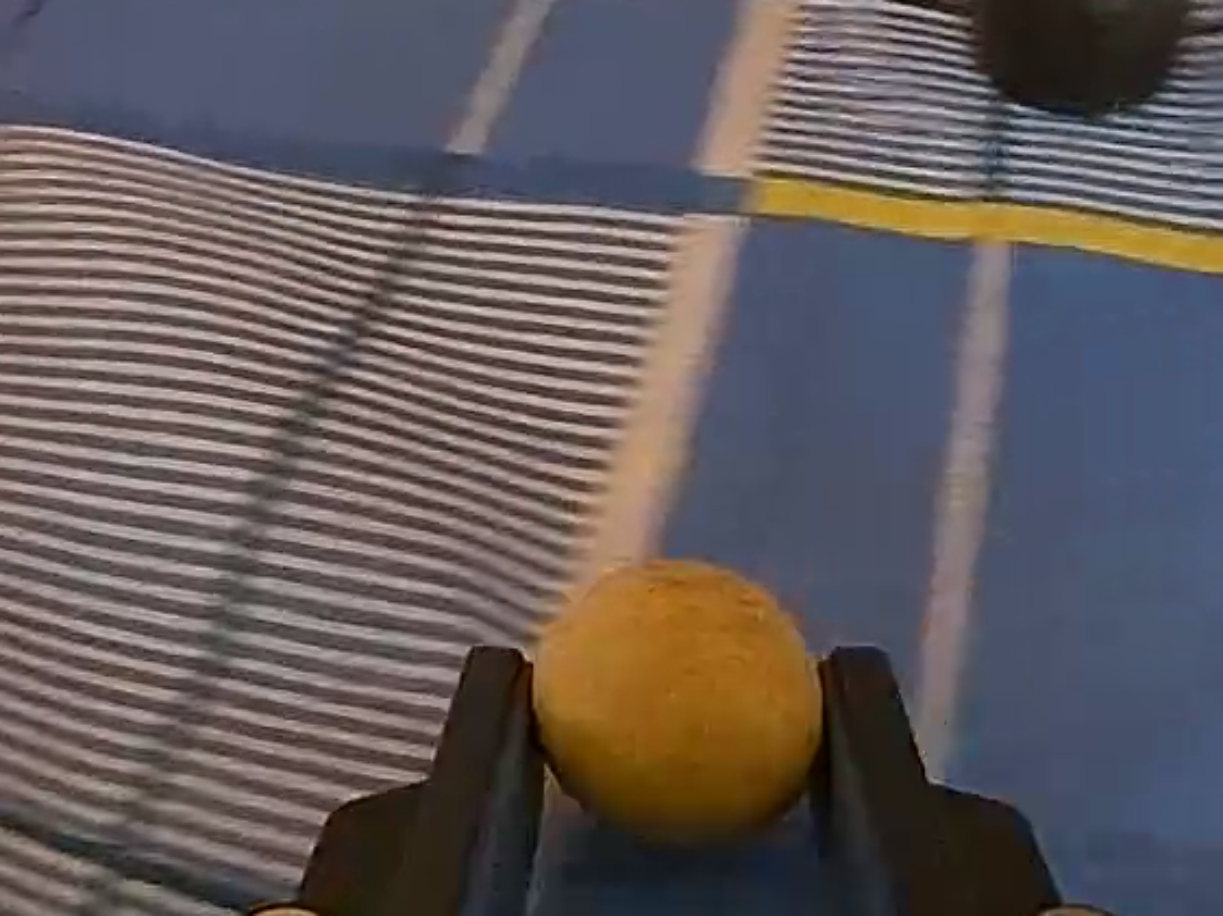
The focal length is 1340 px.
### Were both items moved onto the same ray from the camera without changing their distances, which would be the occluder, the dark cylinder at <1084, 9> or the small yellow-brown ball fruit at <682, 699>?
the small yellow-brown ball fruit

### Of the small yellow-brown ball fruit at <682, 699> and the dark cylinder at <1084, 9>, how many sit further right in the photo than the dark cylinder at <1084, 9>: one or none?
none

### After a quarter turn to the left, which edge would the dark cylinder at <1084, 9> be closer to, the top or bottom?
top

